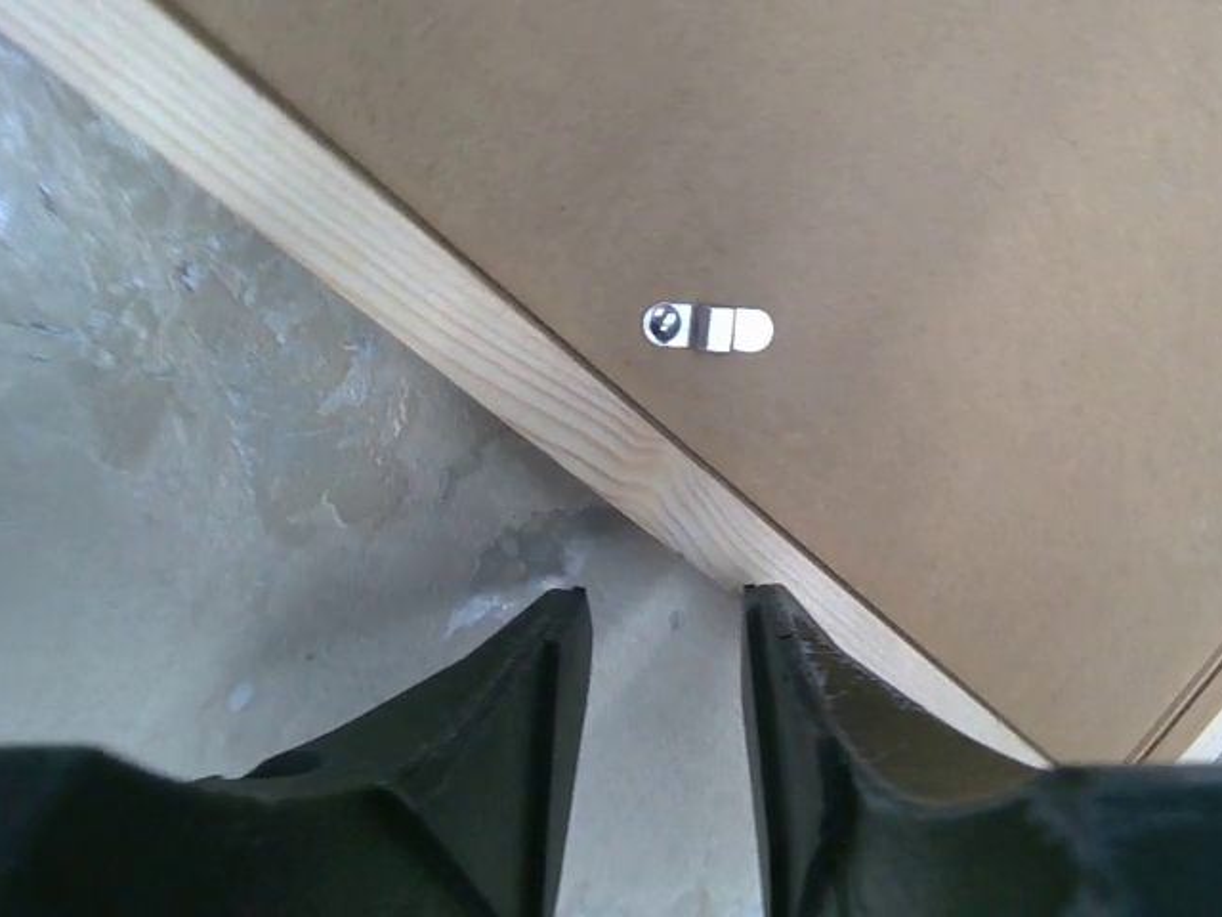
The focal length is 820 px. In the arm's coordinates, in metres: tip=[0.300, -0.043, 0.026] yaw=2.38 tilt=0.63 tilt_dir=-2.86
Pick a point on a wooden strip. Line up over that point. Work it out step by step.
Wooden strip: at (111, 46)
Where the gripper would land: (639, 564)
Offset right in the picture ≈ -0.070 m
Offset up in the picture ≈ 0.087 m
Picture right, in the arm's axes = (cos(yaw), sin(yaw)) = (cos(2.38), sin(2.38)) = (-0.724, 0.690)
Picture up, in the arm's axes = (-sin(yaw), cos(yaw)) = (-0.690, -0.724)
Move = offset right * picture right + offset up * picture up = -0.070 * (-0.724, 0.690) + 0.087 * (-0.690, -0.724) = (-0.009, -0.111) m
Goal = tip + move = (0.300, -0.043) + (-0.009, -0.111) = (0.291, -0.154) m
Distance to move = sqrt((-0.009)^2 + (-0.111)^2) = 0.111 m
Lined up before moving (within 0.02 m)? 0.111 >= 0.02, so no
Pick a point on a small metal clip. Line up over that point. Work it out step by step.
Small metal clip: at (718, 329)
Where the gripper would land: (639, 564)
Offset right in the picture ≈ 0.012 m
Offset up in the picture ≈ 0.048 m
Picture right, in the arm's axes = (cos(yaw), sin(yaw)) = (cos(2.38), sin(2.38)) = (-0.724, 0.690)
Picture up, in the arm's axes = (-sin(yaw), cos(yaw)) = (-0.690, -0.724)
Move = offset right * picture right + offset up * picture up = 0.012 * (-0.724, 0.690) + 0.048 * (-0.690, -0.724) = (-0.042, -0.026) m
Goal = tip + move = (0.300, -0.043) + (-0.042, -0.026) = (0.258, -0.069) m
Distance to move = sqrt((-0.042)^2 + (-0.026)^2) = 0.049 m
Lined up before moving (within 0.02 m)? 0.049 >= 0.02, so no
